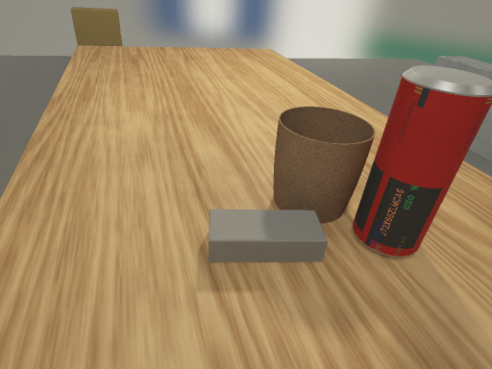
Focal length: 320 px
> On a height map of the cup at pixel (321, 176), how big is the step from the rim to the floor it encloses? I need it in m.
0.072
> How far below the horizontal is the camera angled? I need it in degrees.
33
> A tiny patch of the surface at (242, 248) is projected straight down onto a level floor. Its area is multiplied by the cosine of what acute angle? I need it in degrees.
90
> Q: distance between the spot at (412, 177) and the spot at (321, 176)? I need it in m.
0.063
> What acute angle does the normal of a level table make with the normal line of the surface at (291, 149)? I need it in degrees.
89
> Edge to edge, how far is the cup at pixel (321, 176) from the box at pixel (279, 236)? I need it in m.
0.007
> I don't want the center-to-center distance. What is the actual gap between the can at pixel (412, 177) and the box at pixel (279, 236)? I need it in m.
0.035
